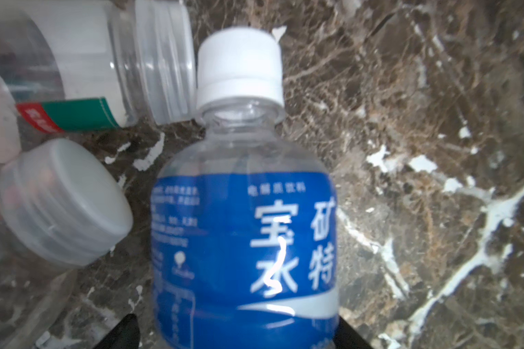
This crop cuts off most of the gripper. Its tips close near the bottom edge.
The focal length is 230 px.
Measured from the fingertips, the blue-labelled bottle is 63 mm away.
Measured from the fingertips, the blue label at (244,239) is 57 mm away.
